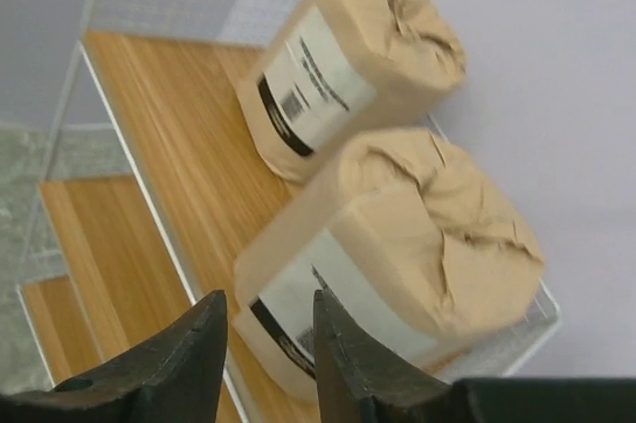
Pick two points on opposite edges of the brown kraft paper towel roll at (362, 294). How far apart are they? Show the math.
True size: about 14.2 cm
Edges: (271, 375), (490, 181)
Size in the image = sqrt((490 - 271)^2 + (375 - 181)^2) = 293 px
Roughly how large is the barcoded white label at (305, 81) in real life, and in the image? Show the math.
True size: about 5.9 cm
Edges: (281, 49), (340, 127)
Size in the image = sqrt((340 - 281)^2 + (127 - 49)^2) = 98 px
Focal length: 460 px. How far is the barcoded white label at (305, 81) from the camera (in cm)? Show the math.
Depth = focal length * true size / size in the image = 460 * 5.9 / 98 = 27.7 cm
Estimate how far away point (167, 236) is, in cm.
25.6
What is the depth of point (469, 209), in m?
0.202
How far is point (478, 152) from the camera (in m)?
0.349
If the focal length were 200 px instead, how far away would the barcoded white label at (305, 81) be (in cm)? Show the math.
Depth = focal length * true size / size in the image = 200 * 5.9 / 98 = 12.0 cm
